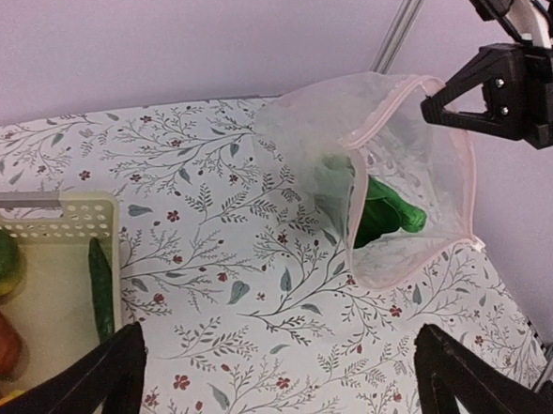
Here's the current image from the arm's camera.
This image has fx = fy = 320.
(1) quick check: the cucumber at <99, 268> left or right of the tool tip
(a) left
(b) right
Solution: (a) left
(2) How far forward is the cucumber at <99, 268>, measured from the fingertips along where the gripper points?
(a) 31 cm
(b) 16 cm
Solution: (b) 16 cm
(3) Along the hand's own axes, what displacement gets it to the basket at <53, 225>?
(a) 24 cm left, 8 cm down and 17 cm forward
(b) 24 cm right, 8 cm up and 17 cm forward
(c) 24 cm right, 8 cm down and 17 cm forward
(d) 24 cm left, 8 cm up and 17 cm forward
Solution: (a) 24 cm left, 8 cm down and 17 cm forward
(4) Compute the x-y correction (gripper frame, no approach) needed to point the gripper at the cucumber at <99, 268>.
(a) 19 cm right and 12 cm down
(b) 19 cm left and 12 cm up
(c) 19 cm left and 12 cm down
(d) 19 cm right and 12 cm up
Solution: (c) 19 cm left and 12 cm down
